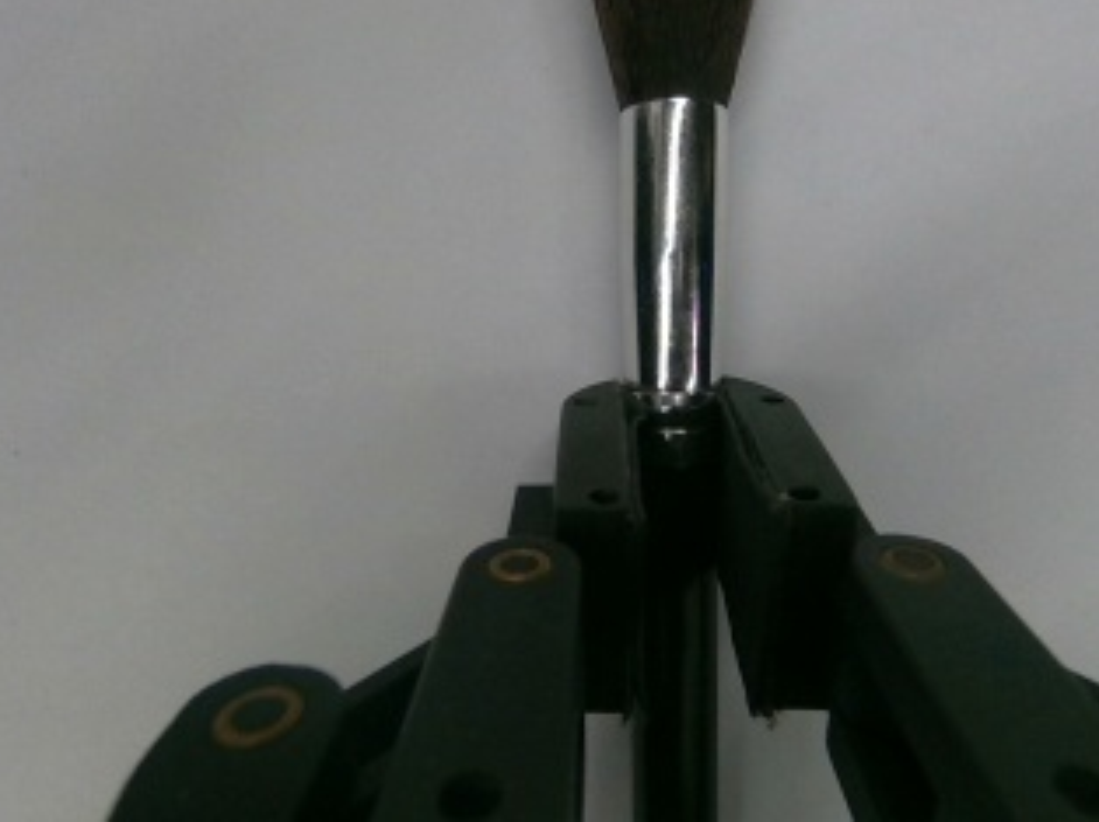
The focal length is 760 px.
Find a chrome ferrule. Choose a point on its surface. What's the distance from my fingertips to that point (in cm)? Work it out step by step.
Where the fingertips would meet: at (660, 450), depth ≈ 11.4 cm
Chrome ferrule: at (673, 127), depth ≈ 8.2 cm
Forward = object depth − fingertip depth = 8.2 − 11.4 = -3.2 cm
Right of the fingertips ≈ -0.1 cm
Down from the fingertips ≈ -3.7 cm
Distance = √(forward² + right² + down²) = √((-3.2)² + (-0.1)² + (-3.7)²) = 4.9 cm
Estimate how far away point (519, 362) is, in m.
0.11
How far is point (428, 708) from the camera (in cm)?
5.3
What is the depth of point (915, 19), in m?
0.10
